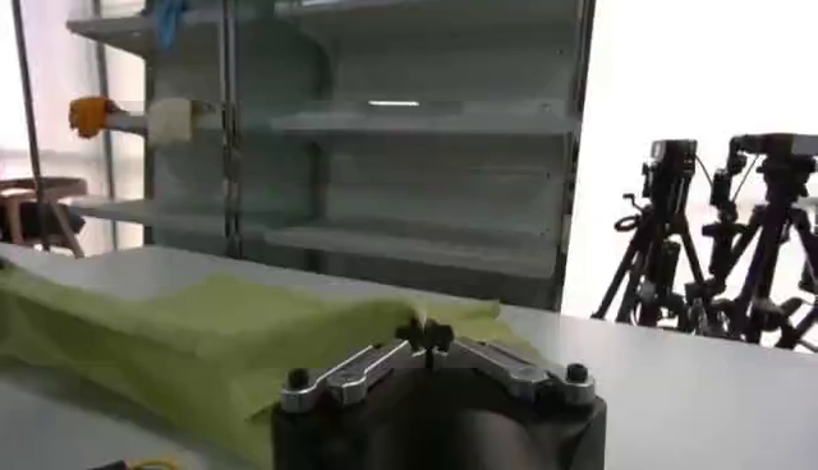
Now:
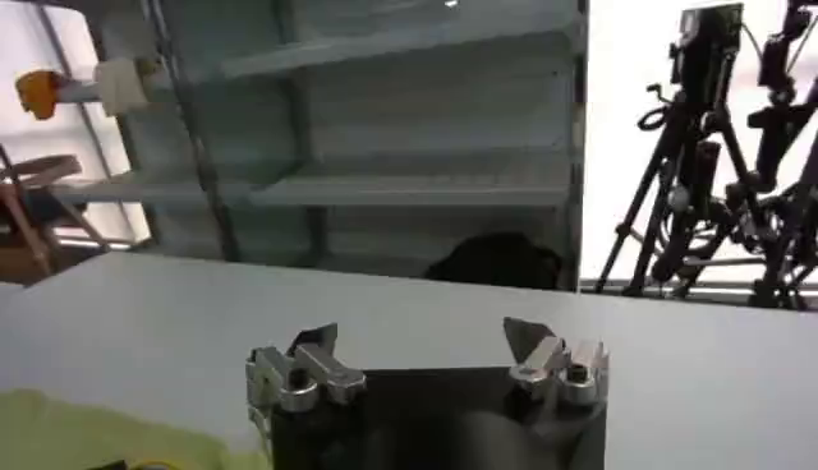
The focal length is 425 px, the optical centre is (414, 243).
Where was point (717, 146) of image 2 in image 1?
[678, 246]
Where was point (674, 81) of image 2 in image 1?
[645, 194]
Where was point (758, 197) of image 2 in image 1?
[711, 298]
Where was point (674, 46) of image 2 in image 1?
[646, 166]
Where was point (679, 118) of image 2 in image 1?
[648, 222]
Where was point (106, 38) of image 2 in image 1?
[157, 84]
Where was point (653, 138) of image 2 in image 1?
[627, 239]
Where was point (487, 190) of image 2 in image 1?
[484, 258]
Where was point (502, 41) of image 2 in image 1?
[508, 142]
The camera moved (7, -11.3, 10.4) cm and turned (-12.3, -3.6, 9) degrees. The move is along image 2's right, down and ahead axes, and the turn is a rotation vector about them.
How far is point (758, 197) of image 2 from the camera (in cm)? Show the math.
Same point in image 1: (711, 298)
Lens distortion: small
Corrected for the turn = (711, 298) rotated by (12.3, 3.6, -9) degrees = (753, 155)
Shift in y = 155 - 197 = -42 px
Pixels from centre = 155 - 243 = -88 px
Depth = (focal length * move down - pixels from centre * move ahead) / shift = (425 * (-11.3) - (-88) * 10.4) / (-42) = (-4802.5 - (-915.2)) / (-42) = -3887.3 / (-42) = 92.6 cm
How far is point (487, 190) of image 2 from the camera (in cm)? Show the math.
Same point in image 1: (484, 258)
Lens distortion: small
Corrected for the turn = (484, 258) rotated by (12.3, 3.6, -9) degrees = (508, 152)
Shift in y = 152 - 190 = -38 px
Pixels from centre = 152 - 243 = -91 px
Depth = (focal length * move down - pixels from centre * move ahead) / shift = (425 * (-11.3) - (-91) * 10.4) / (-38) = (-4802.5 - (-946.4)) / (-38) = -3856.1 / (-38) = 101.5 cm
